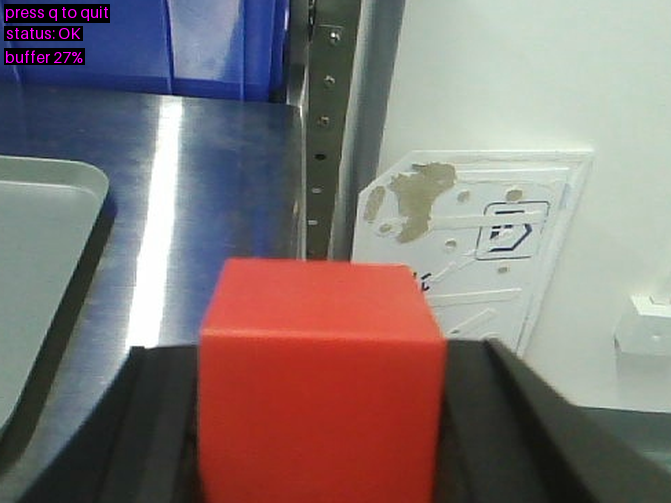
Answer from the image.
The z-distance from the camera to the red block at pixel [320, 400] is 9.0 centimeters.
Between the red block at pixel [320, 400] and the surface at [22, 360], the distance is 29.7 centimeters.
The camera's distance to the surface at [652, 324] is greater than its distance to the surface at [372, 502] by 99.2 centimeters.
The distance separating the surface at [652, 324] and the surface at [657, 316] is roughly 1.9 centimeters.
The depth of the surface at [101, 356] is 35.4 centimeters.
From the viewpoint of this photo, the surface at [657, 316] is 107.5 centimeters away.
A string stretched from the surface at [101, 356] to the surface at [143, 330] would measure 2.6 centimeters.
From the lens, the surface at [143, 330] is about 37.0 centimeters away.
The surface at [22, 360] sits 34.1 centimeters from the camera.
